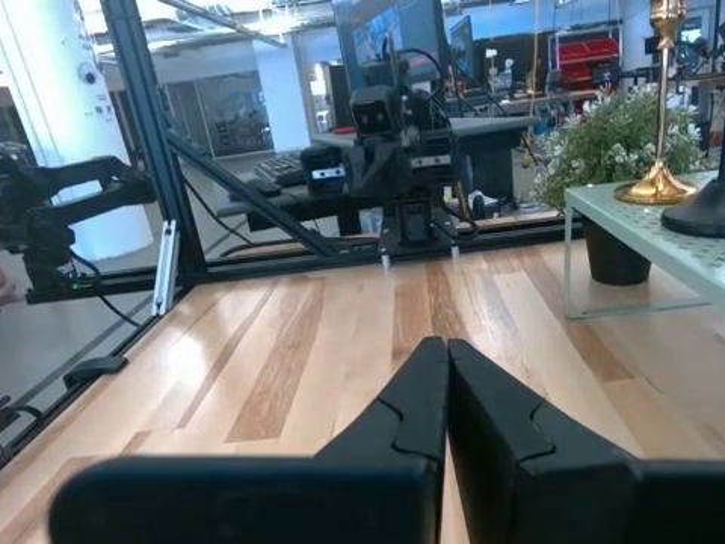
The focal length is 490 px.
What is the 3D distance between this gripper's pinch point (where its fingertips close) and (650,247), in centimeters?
25.2

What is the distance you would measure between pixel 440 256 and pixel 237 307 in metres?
0.303

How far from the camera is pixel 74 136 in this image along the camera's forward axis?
135.33 inches

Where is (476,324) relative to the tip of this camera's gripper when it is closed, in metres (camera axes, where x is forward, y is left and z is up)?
(0.416, -0.105, -0.037)

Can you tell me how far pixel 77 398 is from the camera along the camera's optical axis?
1.673 ft

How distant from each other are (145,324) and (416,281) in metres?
0.362

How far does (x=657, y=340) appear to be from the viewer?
0.433m

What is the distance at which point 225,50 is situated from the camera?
3804 millimetres

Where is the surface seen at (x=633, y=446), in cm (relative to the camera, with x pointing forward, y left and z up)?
(32.0, -18.5, -11.9)

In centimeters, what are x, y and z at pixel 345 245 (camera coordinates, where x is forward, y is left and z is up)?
(78.9, 2.6, 4.2)

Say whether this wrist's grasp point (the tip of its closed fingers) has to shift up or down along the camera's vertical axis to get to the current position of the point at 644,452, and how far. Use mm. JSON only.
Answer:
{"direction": "down", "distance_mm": 102}

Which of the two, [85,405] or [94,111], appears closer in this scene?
[85,405]

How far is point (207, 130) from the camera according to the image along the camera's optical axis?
3.924m

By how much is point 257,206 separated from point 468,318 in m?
0.382

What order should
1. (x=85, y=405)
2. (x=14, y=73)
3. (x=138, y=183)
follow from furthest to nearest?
(x=14, y=73) > (x=138, y=183) > (x=85, y=405)

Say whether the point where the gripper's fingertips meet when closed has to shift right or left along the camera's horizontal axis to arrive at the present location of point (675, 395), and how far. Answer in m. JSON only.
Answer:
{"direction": "right", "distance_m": 0.224}

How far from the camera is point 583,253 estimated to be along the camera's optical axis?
67.1cm

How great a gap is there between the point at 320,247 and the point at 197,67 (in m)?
3.638

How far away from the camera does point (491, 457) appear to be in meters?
0.068

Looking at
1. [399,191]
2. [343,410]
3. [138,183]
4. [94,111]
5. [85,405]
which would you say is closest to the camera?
[343,410]

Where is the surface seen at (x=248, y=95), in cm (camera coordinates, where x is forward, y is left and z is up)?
(387.2, 87.4, 136.0)

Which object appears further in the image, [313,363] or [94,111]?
[94,111]

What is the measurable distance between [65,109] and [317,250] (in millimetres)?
3400

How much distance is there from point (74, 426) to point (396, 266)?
0.441 m

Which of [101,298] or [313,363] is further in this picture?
[101,298]

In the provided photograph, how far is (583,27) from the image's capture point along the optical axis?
404.7 cm

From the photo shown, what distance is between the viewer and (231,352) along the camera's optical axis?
55.1cm
